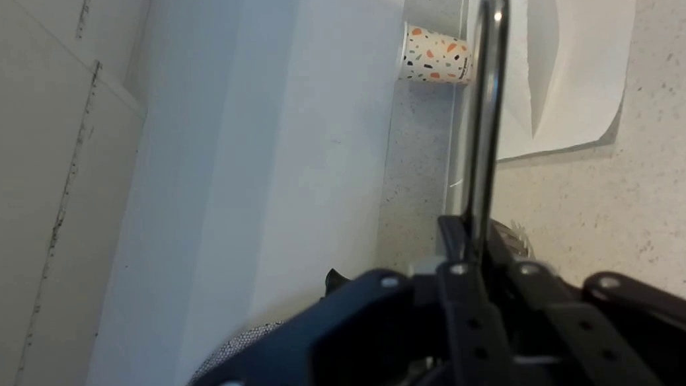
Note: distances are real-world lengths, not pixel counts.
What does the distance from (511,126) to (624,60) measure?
0.603ft

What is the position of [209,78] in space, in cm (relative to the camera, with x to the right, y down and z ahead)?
(-21.5, -18.6, 80.1)

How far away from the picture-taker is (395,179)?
78.8cm

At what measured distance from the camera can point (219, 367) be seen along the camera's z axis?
9.2 cm

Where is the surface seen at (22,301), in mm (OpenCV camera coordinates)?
(-343, 116, 547)

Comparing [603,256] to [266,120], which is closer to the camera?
[603,256]

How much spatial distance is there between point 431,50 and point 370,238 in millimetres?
304

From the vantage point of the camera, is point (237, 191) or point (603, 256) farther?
point (237, 191)

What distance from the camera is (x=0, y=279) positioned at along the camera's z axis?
507 millimetres

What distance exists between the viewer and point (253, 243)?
0.759 meters

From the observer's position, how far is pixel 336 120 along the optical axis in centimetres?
80.3

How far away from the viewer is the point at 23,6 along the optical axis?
1.553 feet

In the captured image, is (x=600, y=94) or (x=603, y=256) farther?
(x=600, y=94)

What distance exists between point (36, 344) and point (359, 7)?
675 mm

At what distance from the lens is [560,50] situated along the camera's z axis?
41.6 centimetres

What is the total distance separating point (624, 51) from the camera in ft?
1.044

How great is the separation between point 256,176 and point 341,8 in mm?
326

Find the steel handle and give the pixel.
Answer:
(488, 87)
